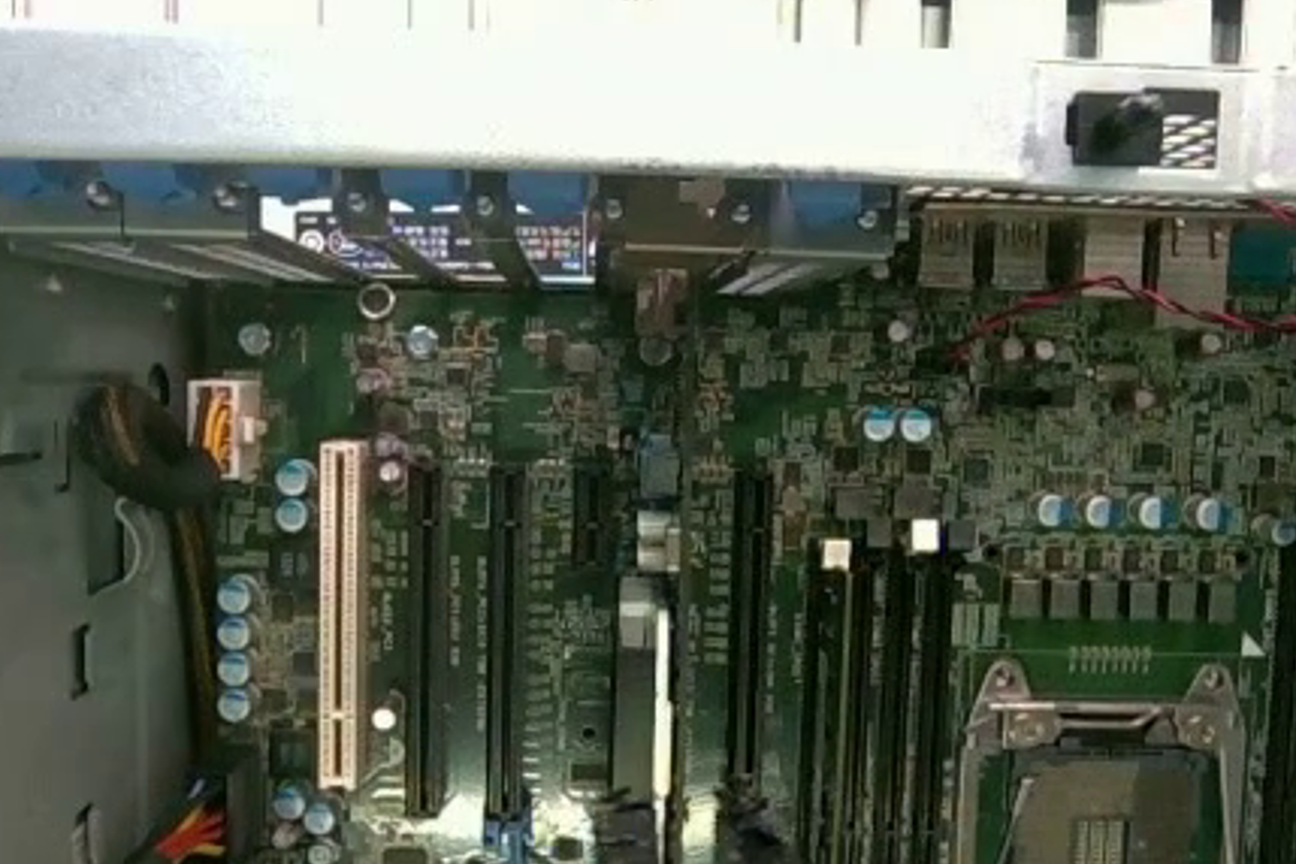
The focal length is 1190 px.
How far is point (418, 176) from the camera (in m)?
0.17
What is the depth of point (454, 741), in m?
0.30
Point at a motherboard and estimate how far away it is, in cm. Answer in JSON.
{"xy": [856, 593], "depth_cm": 30.0}
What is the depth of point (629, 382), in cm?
30.0
